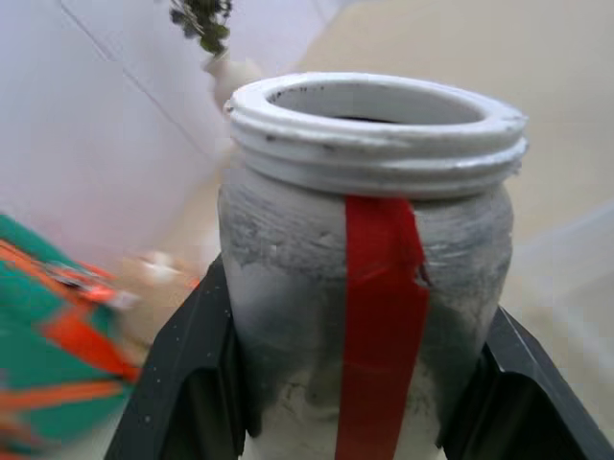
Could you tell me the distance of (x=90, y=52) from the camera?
52.4cm

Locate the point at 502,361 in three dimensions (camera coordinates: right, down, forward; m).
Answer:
(0.031, 0.021, 0.060)

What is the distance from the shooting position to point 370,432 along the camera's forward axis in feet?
0.203

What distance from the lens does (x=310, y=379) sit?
58 millimetres

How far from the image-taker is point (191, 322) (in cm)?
6.4

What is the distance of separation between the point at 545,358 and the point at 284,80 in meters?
0.065

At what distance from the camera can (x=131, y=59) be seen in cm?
55.0

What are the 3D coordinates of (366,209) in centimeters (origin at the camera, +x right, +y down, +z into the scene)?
(0.8, -0.3, 5.3)

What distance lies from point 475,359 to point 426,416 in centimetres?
1.2

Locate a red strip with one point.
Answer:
(383, 288)

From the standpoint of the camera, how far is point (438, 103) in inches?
2.56

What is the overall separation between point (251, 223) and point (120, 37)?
612mm

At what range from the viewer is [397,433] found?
6.2cm

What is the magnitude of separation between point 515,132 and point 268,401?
0.189 ft

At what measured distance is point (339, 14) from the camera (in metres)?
0.780
